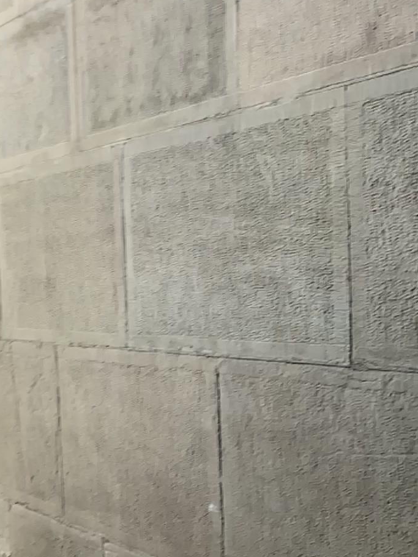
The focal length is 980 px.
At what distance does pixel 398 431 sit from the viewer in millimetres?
2988

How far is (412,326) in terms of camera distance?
2.93 m

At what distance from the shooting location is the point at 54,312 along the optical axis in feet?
15.6

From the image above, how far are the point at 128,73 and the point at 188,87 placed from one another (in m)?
0.46

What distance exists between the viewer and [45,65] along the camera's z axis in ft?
15.8

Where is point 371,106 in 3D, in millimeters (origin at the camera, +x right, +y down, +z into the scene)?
(495, -525, 3036)

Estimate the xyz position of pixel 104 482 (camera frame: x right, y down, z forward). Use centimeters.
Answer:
(-47, 93, 443)

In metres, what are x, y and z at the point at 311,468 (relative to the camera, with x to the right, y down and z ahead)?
(0.35, 0.65, 3.31)

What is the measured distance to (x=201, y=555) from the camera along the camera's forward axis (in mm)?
3835

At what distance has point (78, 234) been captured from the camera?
15.0 feet

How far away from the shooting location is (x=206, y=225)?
12.3ft

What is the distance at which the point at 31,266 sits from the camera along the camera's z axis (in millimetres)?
4970

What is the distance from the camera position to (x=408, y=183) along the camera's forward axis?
9.61 feet
